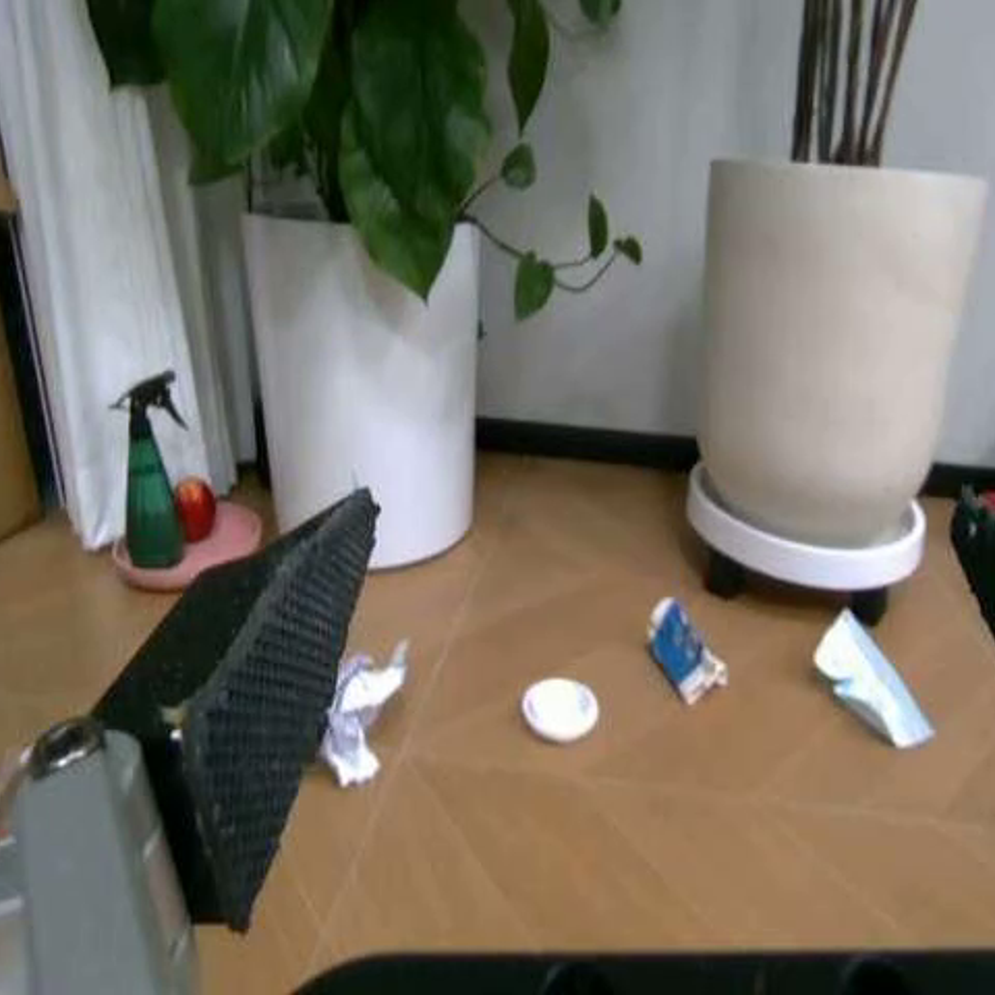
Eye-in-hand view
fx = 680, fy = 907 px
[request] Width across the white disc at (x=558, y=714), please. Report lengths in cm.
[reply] 10.0 centimetres
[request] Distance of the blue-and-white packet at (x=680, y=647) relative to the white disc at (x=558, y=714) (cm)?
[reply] 18.8 centimetres
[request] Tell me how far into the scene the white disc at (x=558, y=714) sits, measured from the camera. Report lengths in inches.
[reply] 33.6 inches
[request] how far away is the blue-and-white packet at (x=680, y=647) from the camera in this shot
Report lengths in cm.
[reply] 92.9 centimetres
